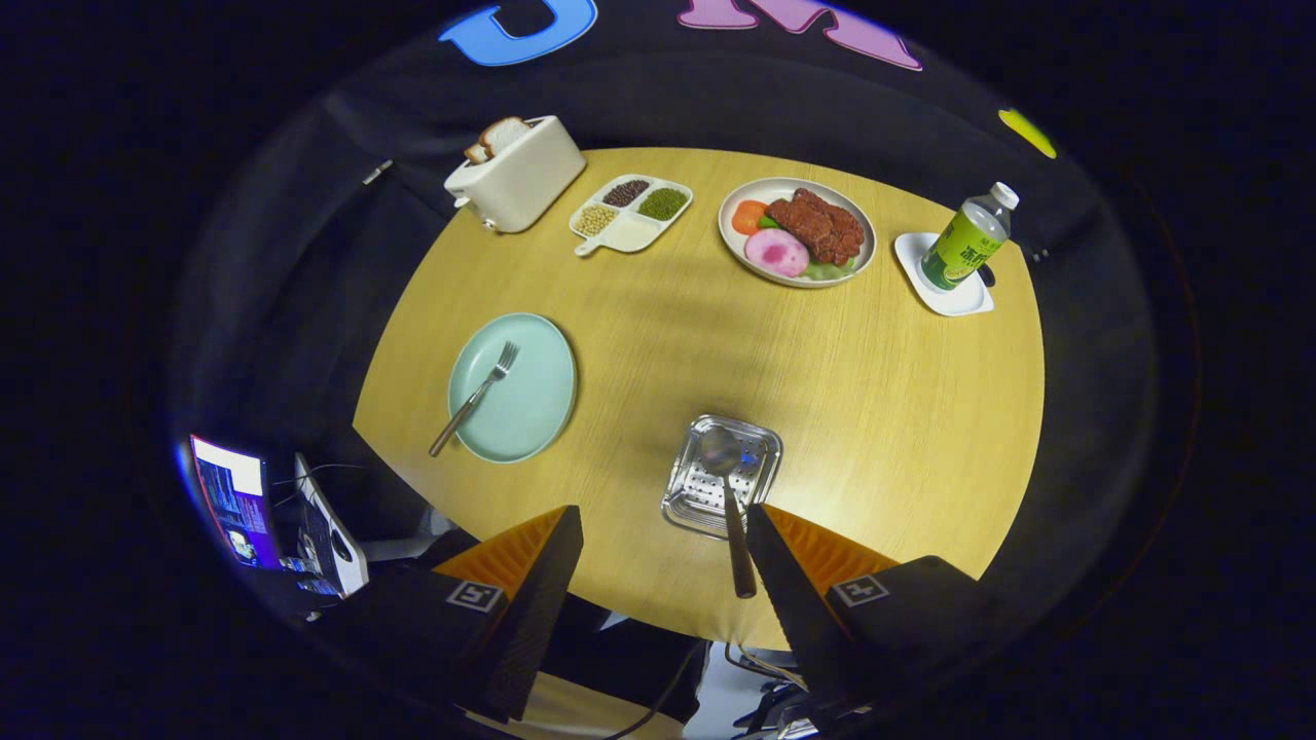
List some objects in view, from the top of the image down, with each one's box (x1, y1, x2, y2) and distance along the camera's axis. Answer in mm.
- white toaster: [444, 115, 586, 233], 388 mm
- white divided dish: [568, 174, 693, 257], 415 mm
- white divided dish: [719, 177, 876, 288], 383 mm
- brown meat: [765, 188, 863, 266], 319 mm
- light blue plate: [448, 313, 576, 464], 388 mm

